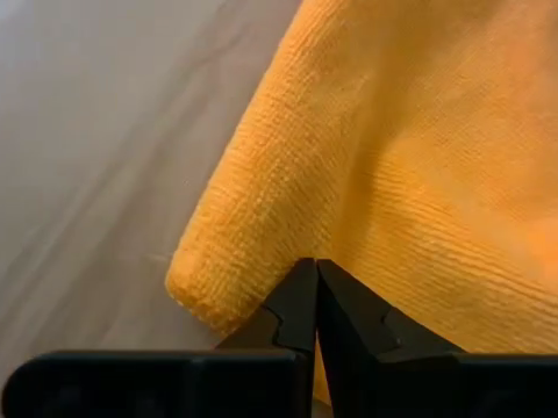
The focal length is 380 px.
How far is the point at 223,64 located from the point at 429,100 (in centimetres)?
7.8

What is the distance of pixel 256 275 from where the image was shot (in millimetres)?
100

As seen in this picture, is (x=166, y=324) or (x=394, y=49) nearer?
(x=166, y=324)

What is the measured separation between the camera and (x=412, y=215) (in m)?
0.121

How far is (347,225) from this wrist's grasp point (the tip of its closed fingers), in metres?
0.022

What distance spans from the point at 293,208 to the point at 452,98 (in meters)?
0.087

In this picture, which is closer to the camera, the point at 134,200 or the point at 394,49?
the point at 134,200

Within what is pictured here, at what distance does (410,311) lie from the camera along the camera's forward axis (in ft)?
0.378

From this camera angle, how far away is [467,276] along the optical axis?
114 mm

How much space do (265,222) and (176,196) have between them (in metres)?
0.031

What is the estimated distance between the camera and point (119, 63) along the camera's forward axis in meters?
0.120

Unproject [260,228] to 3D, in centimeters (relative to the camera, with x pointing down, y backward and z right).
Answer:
(0.5, -10.1, -0.5)

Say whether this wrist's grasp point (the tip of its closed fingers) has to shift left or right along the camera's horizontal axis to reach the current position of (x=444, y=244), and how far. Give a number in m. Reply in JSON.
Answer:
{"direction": "right", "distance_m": 0.039}

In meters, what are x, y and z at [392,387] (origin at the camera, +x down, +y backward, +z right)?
(0.024, -0.050, 0.015)

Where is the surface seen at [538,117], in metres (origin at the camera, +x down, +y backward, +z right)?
(-0.038, -0.151, 0.107)

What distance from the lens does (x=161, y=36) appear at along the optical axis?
125mm

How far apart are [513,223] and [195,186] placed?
110 millimetres

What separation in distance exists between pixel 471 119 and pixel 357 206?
0.063 meters

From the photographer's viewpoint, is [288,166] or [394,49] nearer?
[288,166]

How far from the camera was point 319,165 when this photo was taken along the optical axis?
0.113m

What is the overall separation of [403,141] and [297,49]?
0.051m

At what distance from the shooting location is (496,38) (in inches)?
6.25

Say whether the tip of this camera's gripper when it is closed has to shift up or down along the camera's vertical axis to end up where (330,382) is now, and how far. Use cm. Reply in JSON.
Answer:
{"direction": "down", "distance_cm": 1.9}

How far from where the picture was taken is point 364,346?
60 millimetres

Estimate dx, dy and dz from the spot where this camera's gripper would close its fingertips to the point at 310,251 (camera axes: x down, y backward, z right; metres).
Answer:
(-0.008, -0.001, -0.003)
